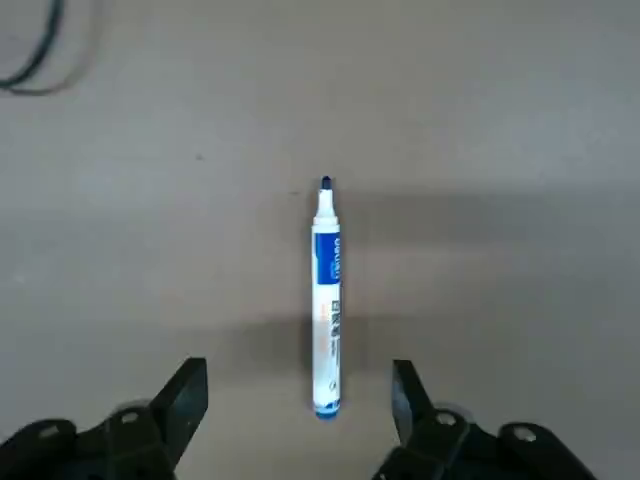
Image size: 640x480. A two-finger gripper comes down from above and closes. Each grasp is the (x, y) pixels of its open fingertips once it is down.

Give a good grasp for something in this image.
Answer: [[295, 300], [358, 300]]

